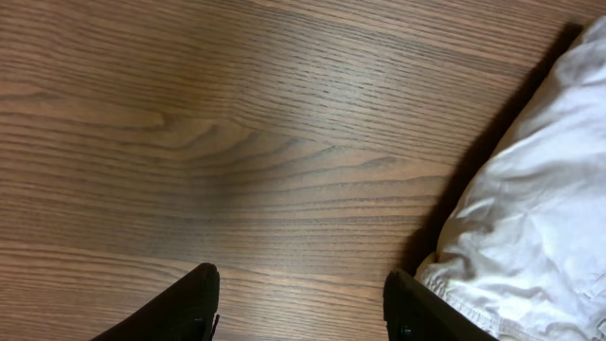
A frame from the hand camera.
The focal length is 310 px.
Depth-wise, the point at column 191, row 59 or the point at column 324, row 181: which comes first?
the point at column 191, row 59
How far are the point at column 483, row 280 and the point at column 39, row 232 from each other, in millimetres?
about 353 mm
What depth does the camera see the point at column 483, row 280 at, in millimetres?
about 230 mm
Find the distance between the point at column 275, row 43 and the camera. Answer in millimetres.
about 227 mm
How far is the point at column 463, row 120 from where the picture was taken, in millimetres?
about 257 mm
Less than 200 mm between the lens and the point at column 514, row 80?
no
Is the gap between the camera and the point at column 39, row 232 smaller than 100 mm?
no
